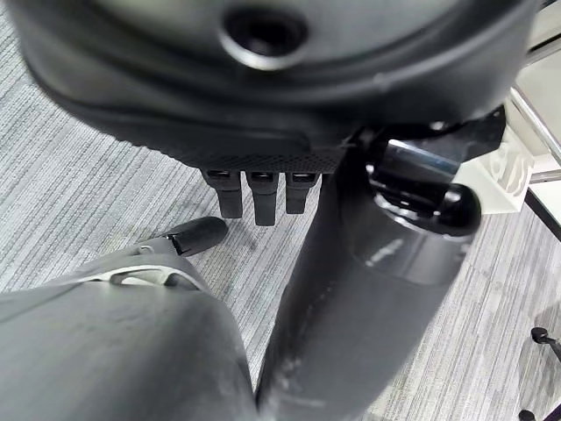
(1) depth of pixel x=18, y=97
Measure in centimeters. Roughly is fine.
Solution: Depth: 49cm.
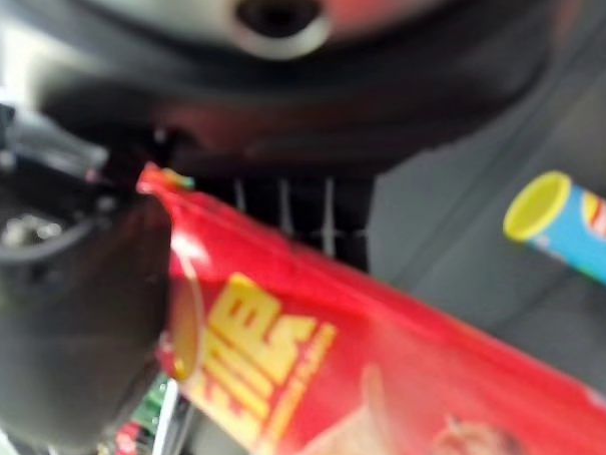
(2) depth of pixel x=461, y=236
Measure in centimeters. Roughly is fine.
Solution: Depth: 48cm.
